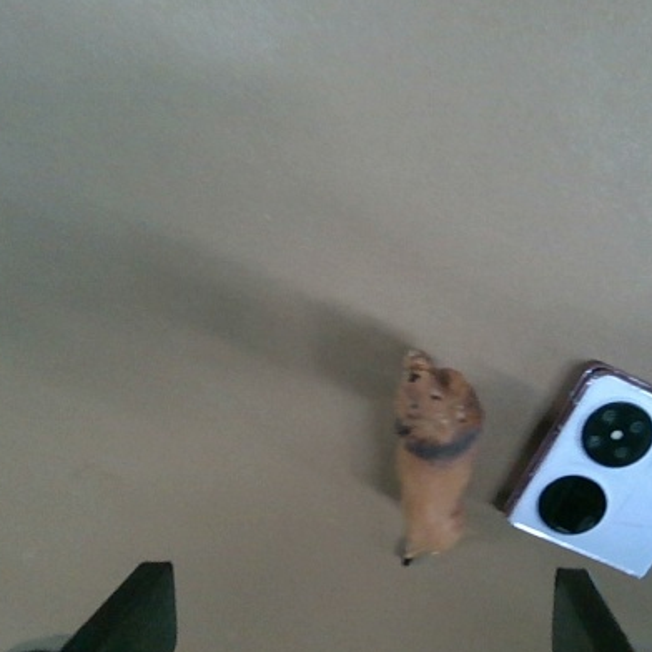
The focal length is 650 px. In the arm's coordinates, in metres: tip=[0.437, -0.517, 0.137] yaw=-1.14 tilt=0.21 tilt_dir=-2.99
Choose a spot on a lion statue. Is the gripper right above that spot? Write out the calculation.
Lion statue: at (434, 456)
Going straight down, the gripper lands at: (392, 458)
Error right in the image ≈ 0.017 m
Error up in the image ≈ 0.009 m
Image right, in the arm's axes = (cos(yaw), sin(yaw)) = (cos(-1.14), sin(-1.14)) = (0.418, -0.909)
Image up, in the arm's axes = (-sin(yaw), cos(yaw)) = (0.909, 0.418)
Move = error right × image right + error up × image up = 0.017 × (0.418, -0.909) + 0.009 × (0.909, 0.418) = (0.015, -0.012) m
Target = tip + move = (0.437, -0.517) + (0.015, -0.012) = (0.452, -0.529) m
Length of the move = √(0.015² + (-0.012)²) = 0.019 m
Lined up (within 0.02 m)? 0.019 < 0.02, so yes
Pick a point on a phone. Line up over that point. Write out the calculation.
Phone: at (621, 473)
Going straight down, the gripper lands at: (392, 458)
Error right in the image ≈ 0.097 m
Error up in the image ≈ -0.021 m
Image right, in the arm's axes = (cos(yaw), sin(yaw)) = (cos(-1.14), sin(-1.14)) = (0.418, -0.909)
Image up, in the arm's axes = (-sin(yaw), cos(yaw)) = (0.909, 0.418)
Move = error right × image right + error up × image up = 0.097 × (0.418, -0.909) + (-0.021) × (0.909, 0.418) = (0.021, -0.097) m
Target = tip + move = (0.437, -0.517) + (0.021, -0.097) = (0.458, -0.614) m
Length of the move = √(0.021² + (-0.097)²) = 0.099 m
Lined up already (within 0.02 m)? 0.099 ≥ 0.02, so no
